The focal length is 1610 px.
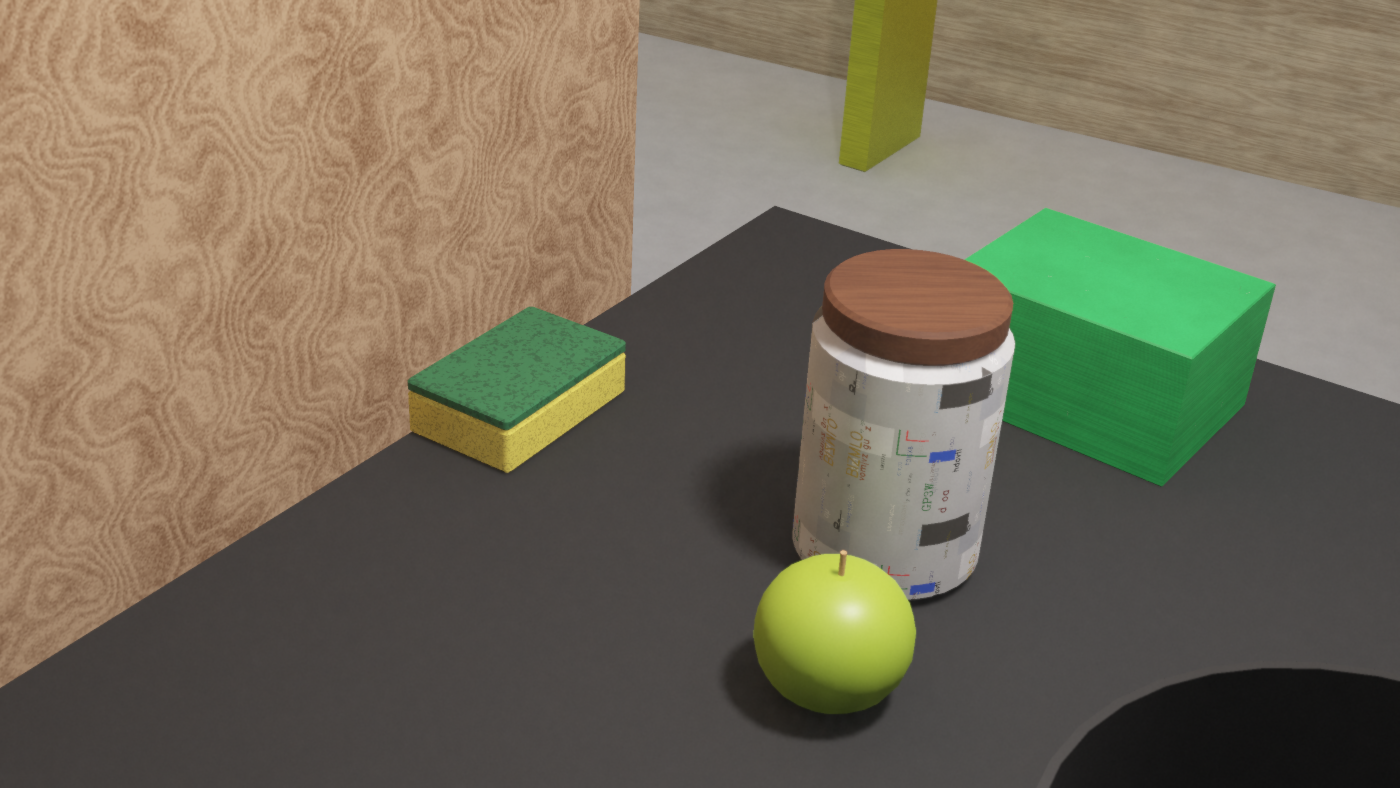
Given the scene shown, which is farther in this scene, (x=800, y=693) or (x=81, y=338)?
(x=81, y=338)

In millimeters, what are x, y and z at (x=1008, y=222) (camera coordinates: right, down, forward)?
(496, -276, 2595)

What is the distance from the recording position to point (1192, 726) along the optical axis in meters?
0.488

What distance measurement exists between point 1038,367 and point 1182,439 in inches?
2.98

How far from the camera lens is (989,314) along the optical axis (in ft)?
2.069

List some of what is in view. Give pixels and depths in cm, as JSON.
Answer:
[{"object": "box", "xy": [1123, 342], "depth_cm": 75.1}, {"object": "jar", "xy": [904, 415], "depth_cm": 63.0}]

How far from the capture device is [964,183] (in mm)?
2720

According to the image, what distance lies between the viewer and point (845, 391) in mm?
638

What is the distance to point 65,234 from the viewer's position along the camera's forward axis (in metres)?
0.716

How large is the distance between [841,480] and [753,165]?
2128mm

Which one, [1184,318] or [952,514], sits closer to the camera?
[952,514]

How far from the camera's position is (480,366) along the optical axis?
77.6cm

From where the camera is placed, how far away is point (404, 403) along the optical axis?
962mm

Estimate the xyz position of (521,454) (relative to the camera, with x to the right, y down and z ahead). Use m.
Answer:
(-0.083, 0.028, 0.755)

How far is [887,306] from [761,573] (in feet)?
0.452

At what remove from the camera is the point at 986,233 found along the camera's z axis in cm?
255.6

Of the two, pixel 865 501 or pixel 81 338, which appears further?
pixel 81 338

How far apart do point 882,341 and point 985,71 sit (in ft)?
8.080
